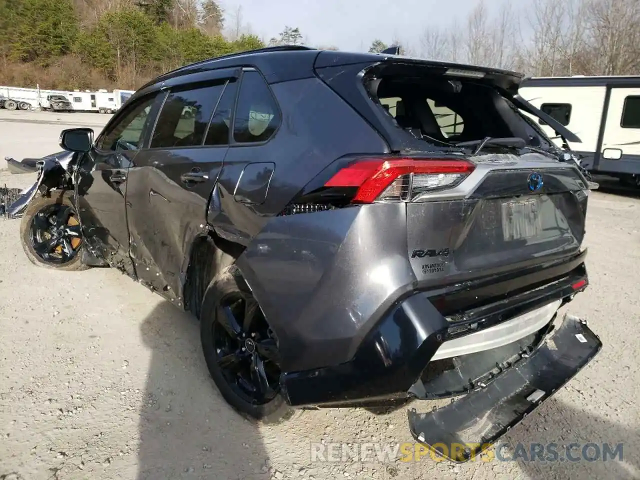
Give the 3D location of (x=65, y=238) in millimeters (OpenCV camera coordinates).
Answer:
(-2760, -19, 4965)

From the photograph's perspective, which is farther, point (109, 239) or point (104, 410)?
point (109, 239)

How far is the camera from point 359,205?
5.90 ft

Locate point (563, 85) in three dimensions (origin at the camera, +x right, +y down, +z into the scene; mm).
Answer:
(6269, -3976, 11789)

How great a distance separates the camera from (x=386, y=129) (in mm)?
1898

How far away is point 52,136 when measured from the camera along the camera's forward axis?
19172 millimetres

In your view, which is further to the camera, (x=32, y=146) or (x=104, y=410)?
(x=32, y=146)

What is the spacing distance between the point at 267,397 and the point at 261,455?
0.29 m

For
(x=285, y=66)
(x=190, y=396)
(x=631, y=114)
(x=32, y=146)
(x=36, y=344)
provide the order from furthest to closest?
(x=32, y=146) > (x=631, y=114) > (x=36, y=344) > (x=190, y=396) > (x=285, y=66)

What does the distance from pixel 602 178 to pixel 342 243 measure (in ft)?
47.1

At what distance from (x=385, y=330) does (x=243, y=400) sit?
1188mm

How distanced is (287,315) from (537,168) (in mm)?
1366

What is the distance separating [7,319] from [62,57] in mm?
62363

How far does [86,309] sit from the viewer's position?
13.2 feet

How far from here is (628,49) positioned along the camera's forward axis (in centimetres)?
2642

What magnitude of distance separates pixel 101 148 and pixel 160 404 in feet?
7.97

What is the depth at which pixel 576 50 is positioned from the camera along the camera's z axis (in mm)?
29234

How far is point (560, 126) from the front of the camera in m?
2.97

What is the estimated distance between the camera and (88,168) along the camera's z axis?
13.4ft

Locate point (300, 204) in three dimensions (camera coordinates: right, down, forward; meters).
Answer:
(-0.09, -0.15, 1.98)

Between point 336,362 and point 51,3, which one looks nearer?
point 336,362

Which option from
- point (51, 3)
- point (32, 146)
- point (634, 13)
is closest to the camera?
point (32, 146)

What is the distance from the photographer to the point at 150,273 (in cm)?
341
